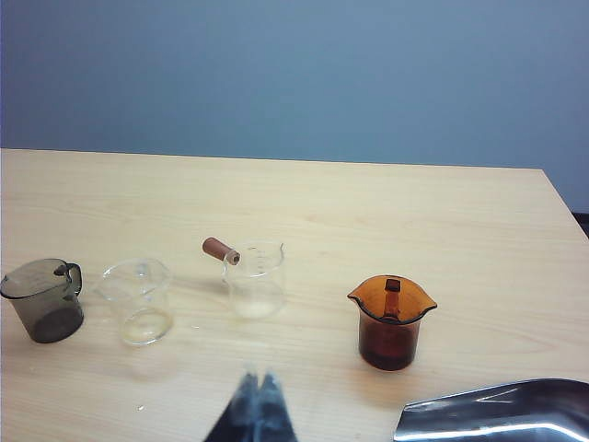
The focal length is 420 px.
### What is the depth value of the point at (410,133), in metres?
~0.859 metres

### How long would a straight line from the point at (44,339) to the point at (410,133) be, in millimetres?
~719 millimetres

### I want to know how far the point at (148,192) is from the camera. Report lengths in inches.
~26.1 inches

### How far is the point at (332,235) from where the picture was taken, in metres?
~0.542 metres

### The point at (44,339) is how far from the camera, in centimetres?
~39.9 centimetres

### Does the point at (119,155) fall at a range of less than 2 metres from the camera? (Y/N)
Y

